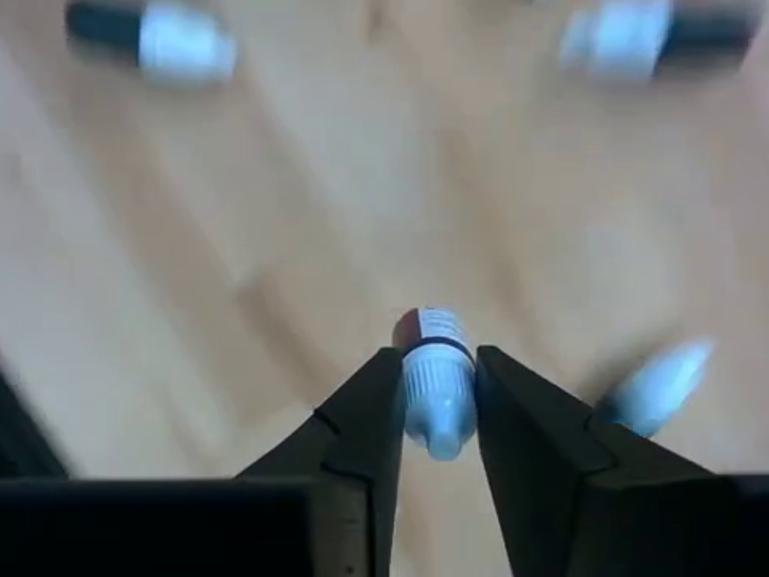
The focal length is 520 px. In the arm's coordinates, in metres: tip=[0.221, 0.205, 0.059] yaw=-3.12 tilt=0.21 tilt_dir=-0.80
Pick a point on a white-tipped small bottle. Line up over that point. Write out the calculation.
White-tipped small bottle: at (428, 337)
Spot straight below the gripper: (447, 375)
Gap right in the picture ~ -0.004 m
Gap up in the picture ~ 0.008 m
Picture right, in the arm's axes = (cos(yaw), sin(yaw)) = (cos(-3.12), sin(-3.12)) = (-1.000, -0.022)
Picture up, in the arm's axes = (-sin(yaw), cos(yaw)) = (0.022, -1.000)
Move = gap right * picture right + gap up * picture up = -0.004 * (-1.000, -0.022) + 0.008 * (0.022, -1.000) = (0.004, -0.008) m
Target = tip + move = (0.221, 0.205) + (0.004, -0.008) = (0.225, 0.197) m
Distance to move = sqrt(0.004**2 + (-0.008)**2) = 0.009 m
Already lined up (within 0.02 m)? 0.009 < 0.02, so yes
